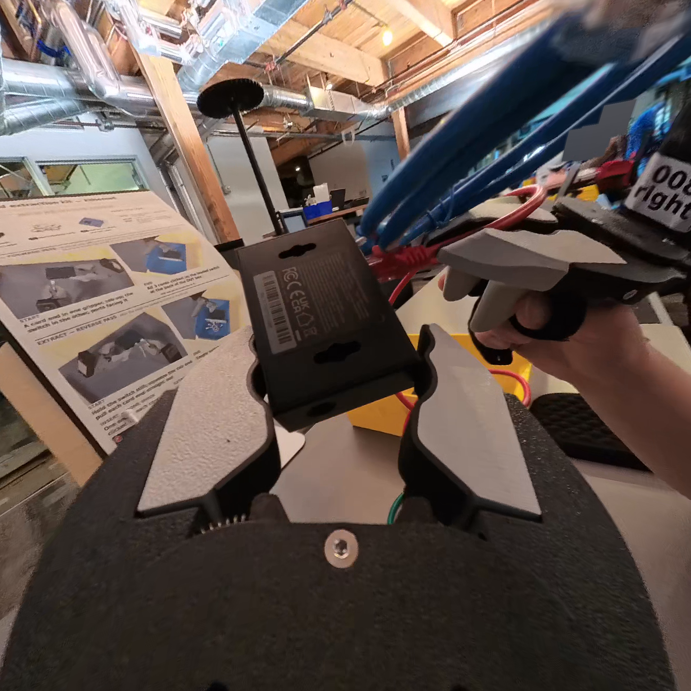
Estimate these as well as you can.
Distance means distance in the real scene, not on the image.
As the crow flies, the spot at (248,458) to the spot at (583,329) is 20.9 centimeters.
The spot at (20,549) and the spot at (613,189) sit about 588.7 centimeters from each other.
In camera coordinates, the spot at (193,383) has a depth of 9.0 centimeters.
